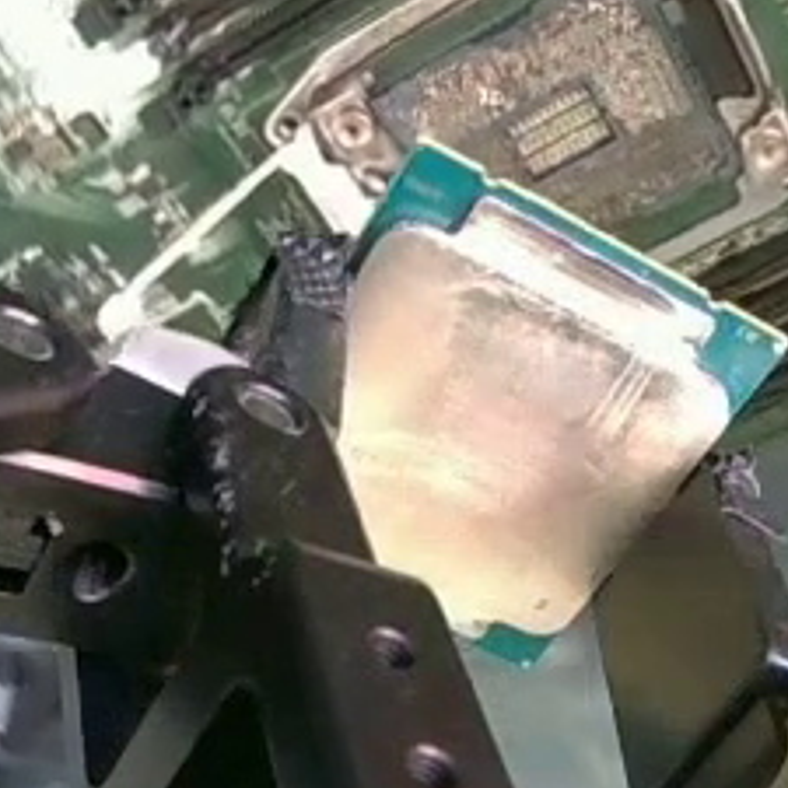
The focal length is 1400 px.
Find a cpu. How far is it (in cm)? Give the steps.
Pixel: (530, 404)
Endpoints: (345, 324), (661, 504)
Span in the image = √((661 − 345)² + (504 − 324)²) = 364 px
True span ≈ 4.0 cm
Depth = focal length × true span ÷ span in the image = 1400 × 4.0 ÷ 364 = 15.4 cm
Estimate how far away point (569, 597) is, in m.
0.159
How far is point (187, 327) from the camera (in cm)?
31.0
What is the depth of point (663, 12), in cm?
26.4
